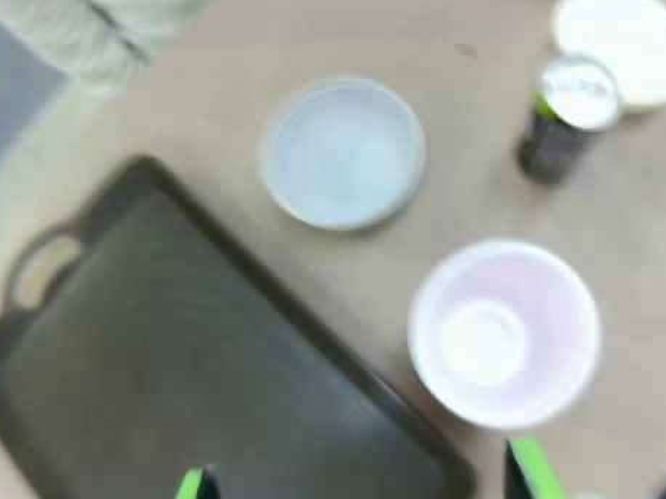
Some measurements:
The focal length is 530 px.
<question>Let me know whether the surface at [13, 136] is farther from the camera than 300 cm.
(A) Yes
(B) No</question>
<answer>(B)</answer>
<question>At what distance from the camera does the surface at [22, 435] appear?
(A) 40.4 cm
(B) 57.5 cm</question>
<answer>(A)</answer>
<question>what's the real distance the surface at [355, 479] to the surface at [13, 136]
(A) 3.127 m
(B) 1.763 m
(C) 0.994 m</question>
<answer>(B)</answer>
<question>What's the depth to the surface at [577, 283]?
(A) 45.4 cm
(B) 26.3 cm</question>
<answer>(B)</answer>
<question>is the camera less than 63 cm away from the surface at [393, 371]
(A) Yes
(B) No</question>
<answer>(A)</answer>
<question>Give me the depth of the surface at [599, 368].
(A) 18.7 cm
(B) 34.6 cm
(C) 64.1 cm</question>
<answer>(B)</answer>
